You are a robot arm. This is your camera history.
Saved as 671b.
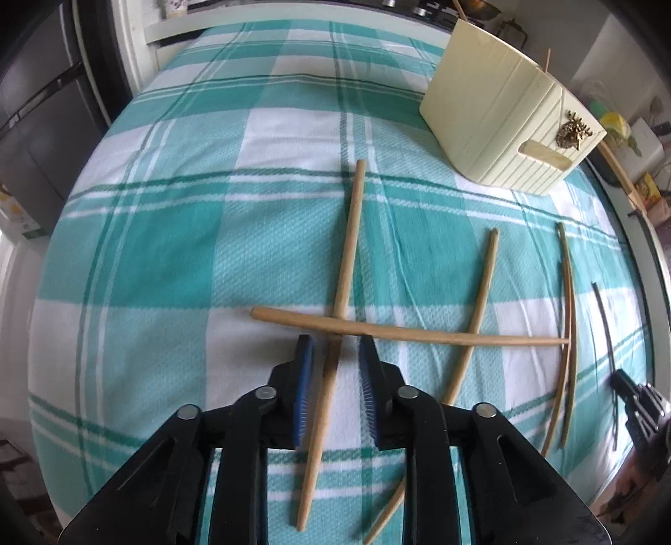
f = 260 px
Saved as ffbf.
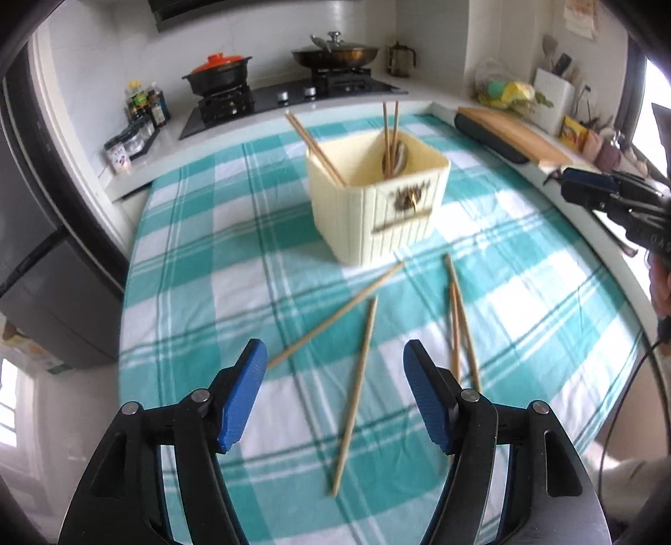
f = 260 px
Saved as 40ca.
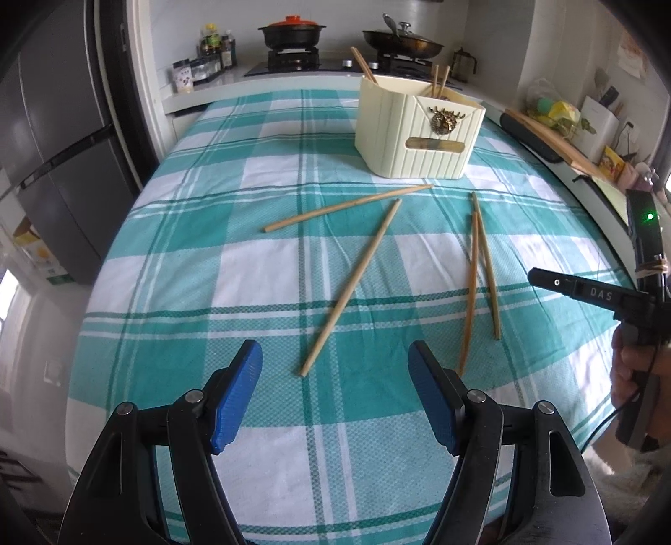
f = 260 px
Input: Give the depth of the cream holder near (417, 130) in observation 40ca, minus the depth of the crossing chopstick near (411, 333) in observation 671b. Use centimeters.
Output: 14.3 centimeters.
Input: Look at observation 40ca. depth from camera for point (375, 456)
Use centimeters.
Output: 14.4 centimeters.
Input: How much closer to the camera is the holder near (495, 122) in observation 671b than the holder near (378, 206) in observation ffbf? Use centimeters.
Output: 12.9 centimeters.
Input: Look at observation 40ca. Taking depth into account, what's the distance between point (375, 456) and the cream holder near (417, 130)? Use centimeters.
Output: 34.3 centimeters.
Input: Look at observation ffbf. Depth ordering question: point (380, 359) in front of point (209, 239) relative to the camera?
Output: Yes.
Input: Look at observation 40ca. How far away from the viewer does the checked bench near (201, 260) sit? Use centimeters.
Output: 23.9 centimeters.
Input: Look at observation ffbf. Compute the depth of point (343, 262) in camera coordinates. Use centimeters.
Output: 34.9 centimeters.
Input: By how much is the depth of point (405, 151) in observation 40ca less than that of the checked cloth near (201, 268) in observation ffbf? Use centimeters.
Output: 6.0 centimeters.
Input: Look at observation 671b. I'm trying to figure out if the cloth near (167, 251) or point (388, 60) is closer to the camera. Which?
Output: The cloth near (167, 251).
